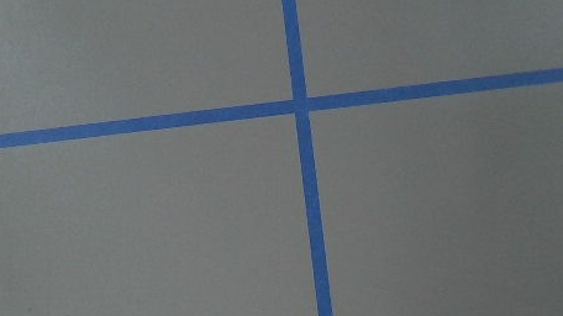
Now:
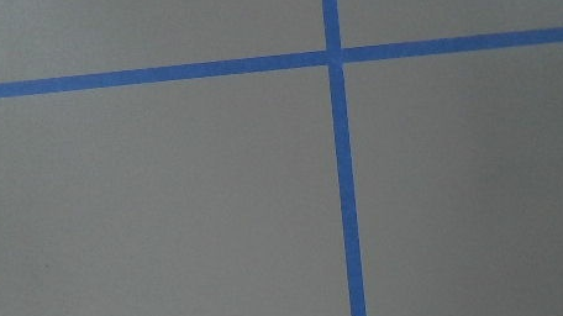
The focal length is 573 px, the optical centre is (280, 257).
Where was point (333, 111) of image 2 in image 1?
[301, 156]
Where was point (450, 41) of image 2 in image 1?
[408, 89]
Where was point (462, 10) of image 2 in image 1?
[419, 60]
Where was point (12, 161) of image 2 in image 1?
out of view
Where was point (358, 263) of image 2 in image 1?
[328, 300]
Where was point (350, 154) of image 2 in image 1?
[317, 197]
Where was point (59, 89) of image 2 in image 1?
[40, 141]
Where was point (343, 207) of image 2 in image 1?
[313, 247]
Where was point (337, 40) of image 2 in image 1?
[303, 90]
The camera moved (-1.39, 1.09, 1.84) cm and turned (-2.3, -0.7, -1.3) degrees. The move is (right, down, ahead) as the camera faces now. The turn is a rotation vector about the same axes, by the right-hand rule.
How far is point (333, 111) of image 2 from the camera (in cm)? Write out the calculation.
Same point in image 1: (301, 156)
Lens distortion: small
Without the rotation = (301, 156) rotated by (2.3, 0.7, 1.3) degrees = (311, 133)
Disparity in x = 311 - 333 = -22 px
Pixels from centre = 311 - 280 = 31 px
Depth = (focal length * move right - pixels from centre * move ahead) / disparity = (573 * (-1.39) - 31 * 1.84) / (-22) = (-796.47 - 57.04) / (-22) = -853.51 / (-22) = 38.8 cm
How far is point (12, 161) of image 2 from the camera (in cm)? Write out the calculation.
Same point in image 1: out of view, so can't triangulate
Depth by eye ~ 39.2 cm
